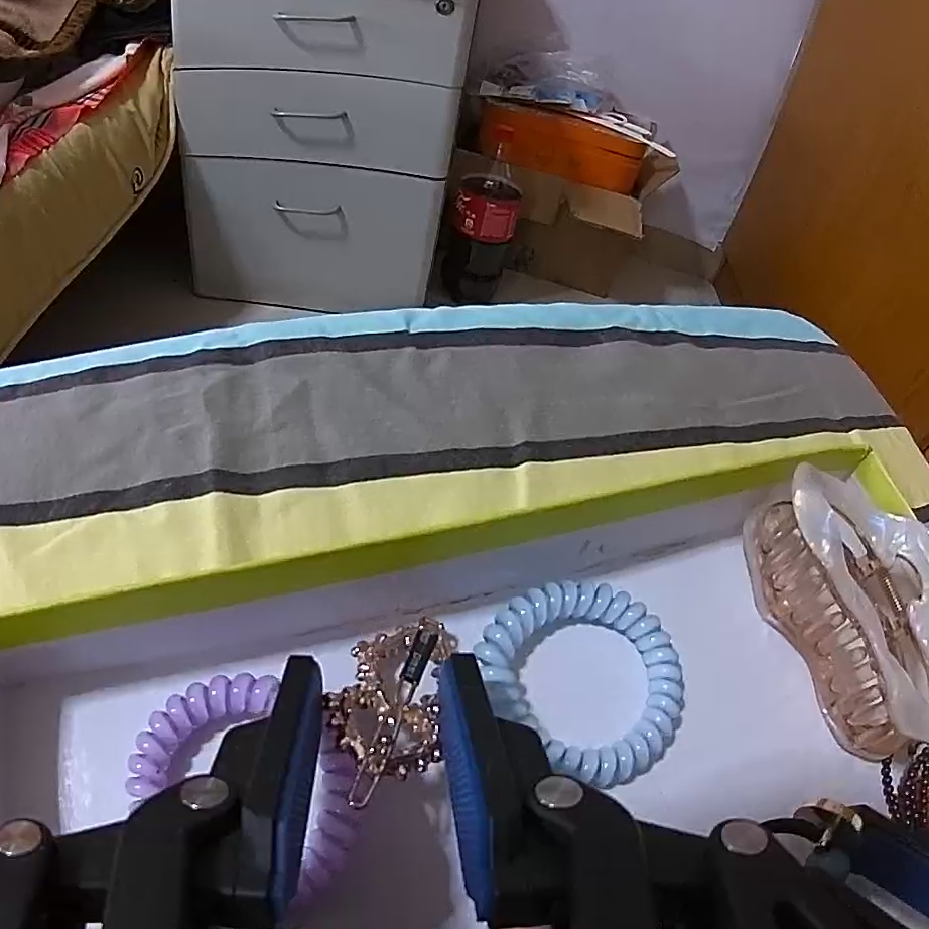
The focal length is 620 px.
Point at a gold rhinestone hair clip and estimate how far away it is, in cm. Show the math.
Position in the image: (388, 713)
Endpoints: (376, 635), (418, 773)
Size in pixels = sqrt((418 - 376)^2 + (773 - 635)^2) = 144 px
Real size ≈ 3.3 cm
Distance = focal length * real size / size in pixels = 620 * 3.3 / 144 = 14.2 cm
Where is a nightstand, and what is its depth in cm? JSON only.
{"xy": [327, 124], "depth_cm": 70.1}
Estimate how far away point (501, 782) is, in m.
0.080
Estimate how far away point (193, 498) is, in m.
0.165
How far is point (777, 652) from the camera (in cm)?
15.4
